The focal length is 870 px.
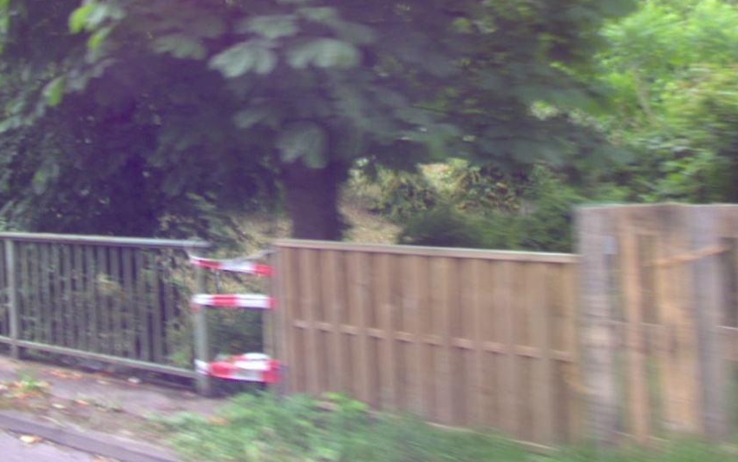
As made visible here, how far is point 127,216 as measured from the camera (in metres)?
8.29

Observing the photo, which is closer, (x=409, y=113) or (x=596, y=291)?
(x=596, y=291)

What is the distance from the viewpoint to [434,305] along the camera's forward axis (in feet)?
15.8

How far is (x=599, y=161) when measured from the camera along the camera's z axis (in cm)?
652

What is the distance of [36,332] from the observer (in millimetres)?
18685

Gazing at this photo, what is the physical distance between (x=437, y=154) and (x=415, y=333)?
9.95 m

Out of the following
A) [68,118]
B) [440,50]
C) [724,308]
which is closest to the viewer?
[724,308]

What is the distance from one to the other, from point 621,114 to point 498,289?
262 cm

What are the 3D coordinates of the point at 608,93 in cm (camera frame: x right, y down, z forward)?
(164, -96, 655)

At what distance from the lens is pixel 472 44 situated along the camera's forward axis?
5.80m

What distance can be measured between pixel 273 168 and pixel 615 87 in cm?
246

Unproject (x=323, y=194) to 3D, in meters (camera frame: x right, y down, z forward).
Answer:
(-0.34, -0.25, 6.38)

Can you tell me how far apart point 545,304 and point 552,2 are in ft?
8.69

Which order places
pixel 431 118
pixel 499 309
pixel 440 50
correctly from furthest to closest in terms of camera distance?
1. pixel 440 50
2. pixel 431 118
3. pixel 499 309

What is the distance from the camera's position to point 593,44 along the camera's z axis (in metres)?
6.35

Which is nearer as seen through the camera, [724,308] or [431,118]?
[724,308]

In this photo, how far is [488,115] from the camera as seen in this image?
622 cm

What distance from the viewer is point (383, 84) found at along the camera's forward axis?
5.36 metres

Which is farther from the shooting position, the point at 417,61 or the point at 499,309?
the point at 417,61

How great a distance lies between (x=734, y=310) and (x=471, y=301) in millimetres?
1160

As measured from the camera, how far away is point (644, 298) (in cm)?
434

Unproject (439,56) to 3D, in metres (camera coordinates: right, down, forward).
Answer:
(0.42, -1.05, 5.46)

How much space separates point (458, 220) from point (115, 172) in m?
3.32
